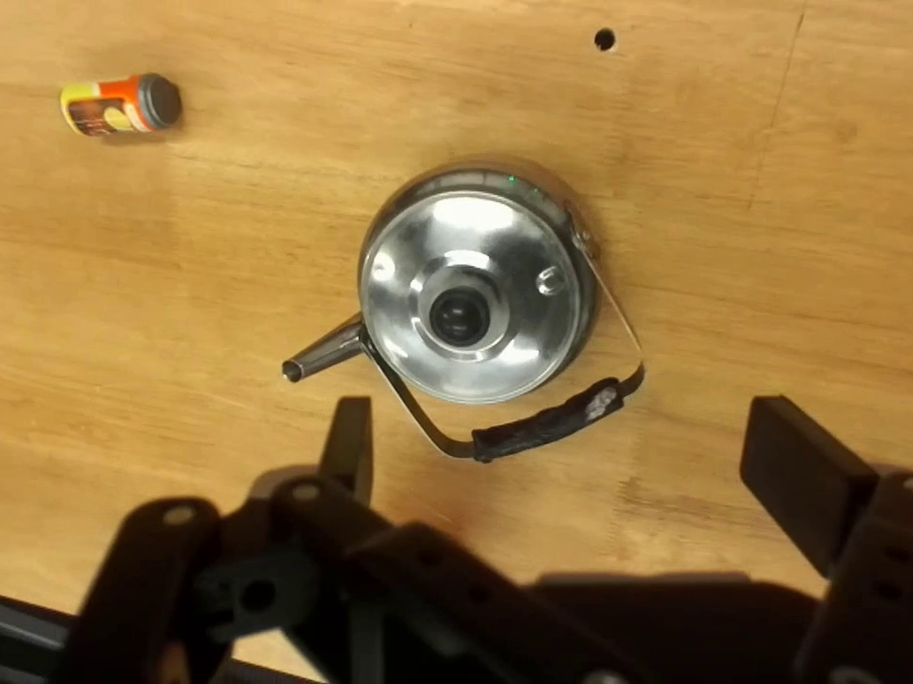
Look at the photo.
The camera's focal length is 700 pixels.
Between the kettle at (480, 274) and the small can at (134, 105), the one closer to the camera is the kettle.
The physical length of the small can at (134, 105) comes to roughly 6.0 centimetres.
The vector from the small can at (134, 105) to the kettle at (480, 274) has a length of 21.0 centimetres.
